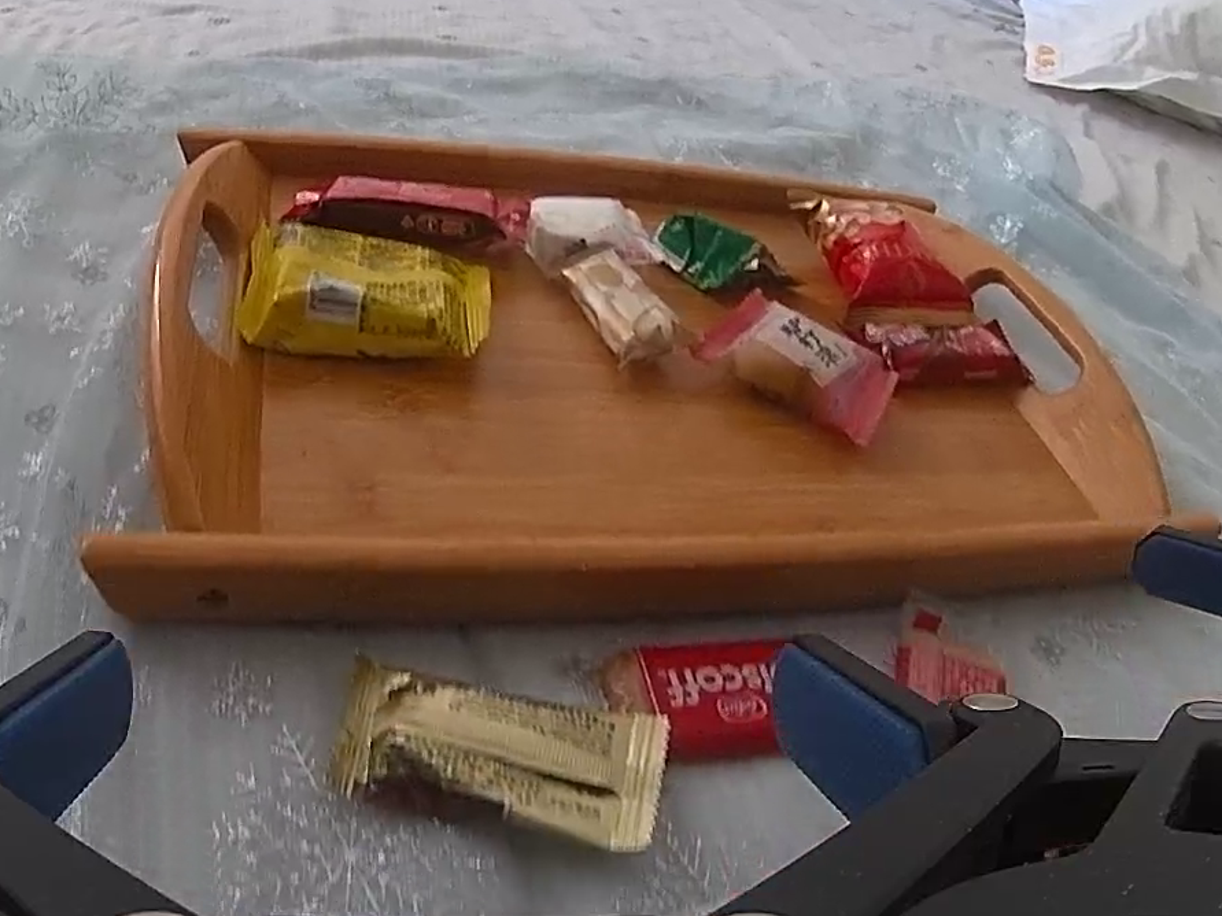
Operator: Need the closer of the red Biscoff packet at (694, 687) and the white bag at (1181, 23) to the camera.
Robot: red Biscoff packet
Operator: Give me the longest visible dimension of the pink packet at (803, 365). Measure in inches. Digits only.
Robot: 2.6
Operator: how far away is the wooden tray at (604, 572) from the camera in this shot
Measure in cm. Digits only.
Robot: 25.5
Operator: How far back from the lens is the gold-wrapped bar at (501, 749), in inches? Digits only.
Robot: 8.6
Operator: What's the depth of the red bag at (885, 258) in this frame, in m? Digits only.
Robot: 0.396
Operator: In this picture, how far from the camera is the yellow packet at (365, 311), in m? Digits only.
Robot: 0.329
